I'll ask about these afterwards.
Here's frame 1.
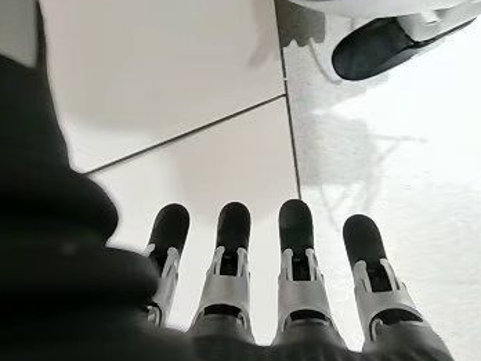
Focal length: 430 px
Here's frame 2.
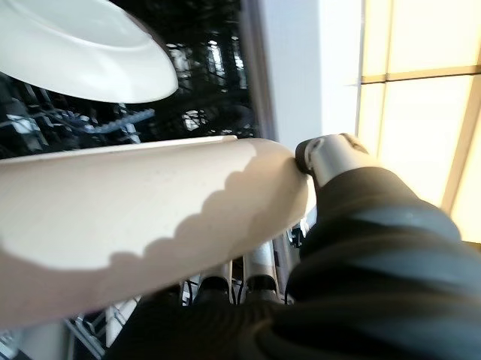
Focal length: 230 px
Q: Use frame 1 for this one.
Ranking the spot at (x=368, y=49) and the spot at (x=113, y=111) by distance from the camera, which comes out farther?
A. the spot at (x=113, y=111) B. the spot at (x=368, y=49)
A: B
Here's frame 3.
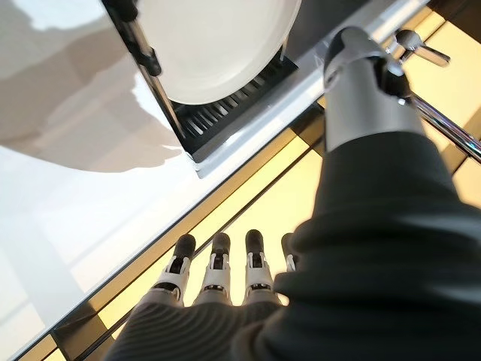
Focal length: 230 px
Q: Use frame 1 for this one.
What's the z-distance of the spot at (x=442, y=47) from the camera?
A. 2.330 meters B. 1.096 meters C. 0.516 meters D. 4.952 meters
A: C
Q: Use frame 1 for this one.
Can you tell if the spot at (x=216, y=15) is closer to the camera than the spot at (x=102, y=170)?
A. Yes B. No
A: B
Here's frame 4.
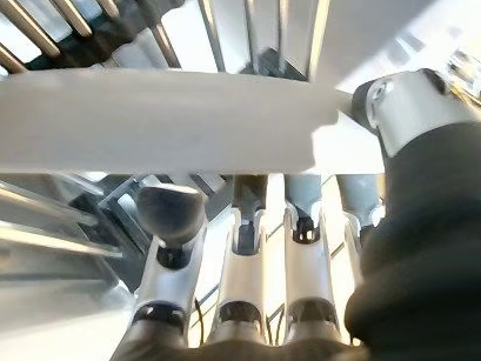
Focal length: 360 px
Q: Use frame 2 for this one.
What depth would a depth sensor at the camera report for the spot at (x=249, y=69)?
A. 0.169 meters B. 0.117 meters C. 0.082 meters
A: A
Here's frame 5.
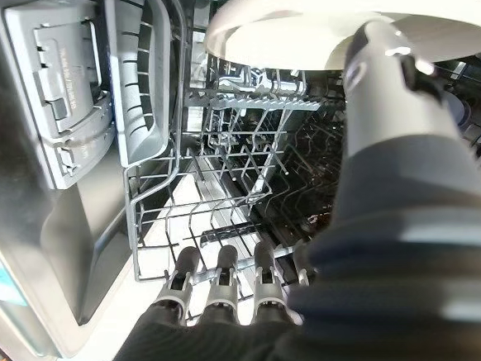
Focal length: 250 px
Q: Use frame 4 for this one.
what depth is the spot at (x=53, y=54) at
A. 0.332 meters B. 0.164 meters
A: B
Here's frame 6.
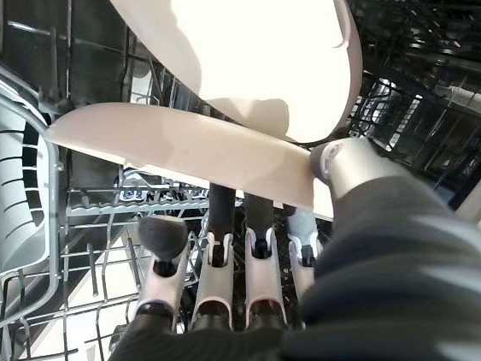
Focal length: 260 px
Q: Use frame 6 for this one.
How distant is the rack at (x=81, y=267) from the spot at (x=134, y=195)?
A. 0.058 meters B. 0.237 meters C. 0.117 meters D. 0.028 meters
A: C
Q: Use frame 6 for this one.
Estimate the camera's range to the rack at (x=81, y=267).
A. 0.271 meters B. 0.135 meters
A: A
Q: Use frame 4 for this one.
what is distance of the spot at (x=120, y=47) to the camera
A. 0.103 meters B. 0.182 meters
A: B
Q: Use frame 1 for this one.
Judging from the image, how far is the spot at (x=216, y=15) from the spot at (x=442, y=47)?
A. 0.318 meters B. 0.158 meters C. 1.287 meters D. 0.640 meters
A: A
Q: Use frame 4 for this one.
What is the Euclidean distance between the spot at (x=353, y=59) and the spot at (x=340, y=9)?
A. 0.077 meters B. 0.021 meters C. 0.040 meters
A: C
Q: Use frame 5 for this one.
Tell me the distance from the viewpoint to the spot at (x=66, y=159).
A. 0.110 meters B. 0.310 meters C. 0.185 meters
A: C
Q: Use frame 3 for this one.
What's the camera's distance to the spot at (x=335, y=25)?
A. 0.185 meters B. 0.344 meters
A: B
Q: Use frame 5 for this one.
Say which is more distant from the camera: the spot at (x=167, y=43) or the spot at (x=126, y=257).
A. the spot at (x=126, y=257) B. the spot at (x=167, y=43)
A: A
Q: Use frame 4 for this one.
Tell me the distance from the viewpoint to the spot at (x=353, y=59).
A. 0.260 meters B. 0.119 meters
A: A
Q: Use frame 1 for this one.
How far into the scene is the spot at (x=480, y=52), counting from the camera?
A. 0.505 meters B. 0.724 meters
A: A
